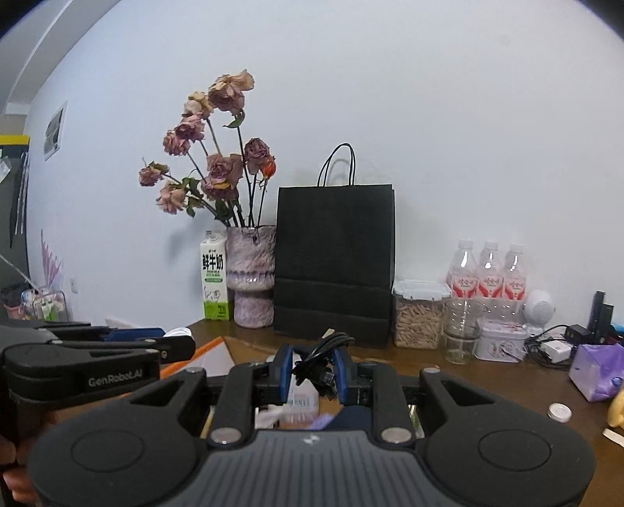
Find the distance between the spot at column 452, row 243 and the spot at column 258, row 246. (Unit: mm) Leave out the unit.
445
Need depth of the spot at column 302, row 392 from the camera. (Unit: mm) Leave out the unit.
338
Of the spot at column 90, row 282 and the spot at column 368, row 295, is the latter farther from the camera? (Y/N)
N.
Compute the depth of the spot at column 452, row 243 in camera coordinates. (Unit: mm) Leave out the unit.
607
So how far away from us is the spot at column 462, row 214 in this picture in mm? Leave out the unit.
586
